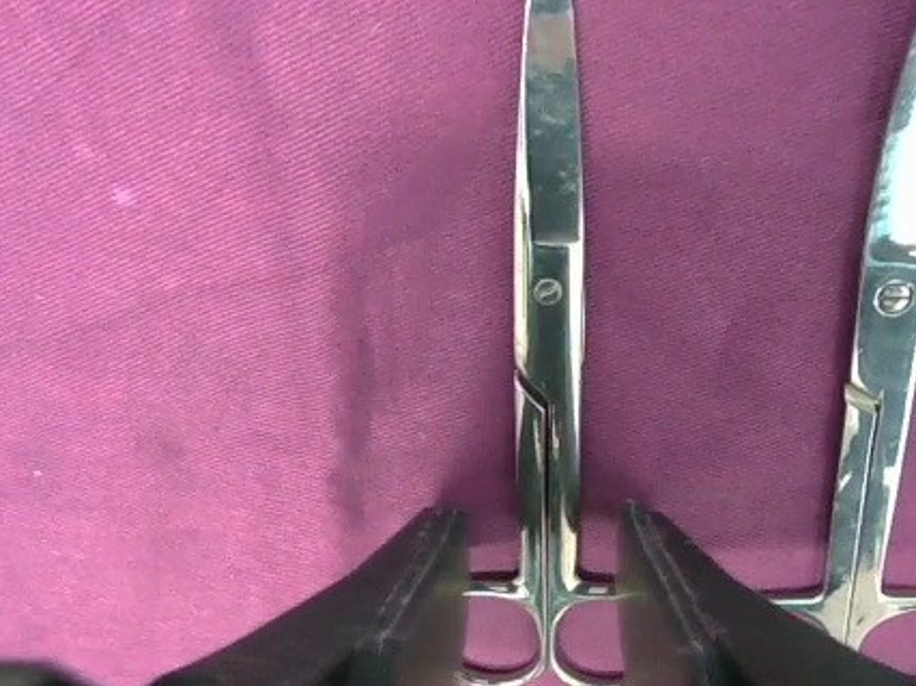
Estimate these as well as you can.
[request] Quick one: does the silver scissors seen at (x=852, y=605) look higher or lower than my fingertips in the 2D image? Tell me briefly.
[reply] The silver scissors seen at (x=852, y=605) is lower in the 2D image.
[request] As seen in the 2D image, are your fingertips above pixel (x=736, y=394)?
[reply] No.
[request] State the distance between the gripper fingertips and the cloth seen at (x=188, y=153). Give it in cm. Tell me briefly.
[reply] Close to 7.9 cm.
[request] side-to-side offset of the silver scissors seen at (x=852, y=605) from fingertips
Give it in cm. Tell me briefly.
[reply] About 5.9 cm to the right.
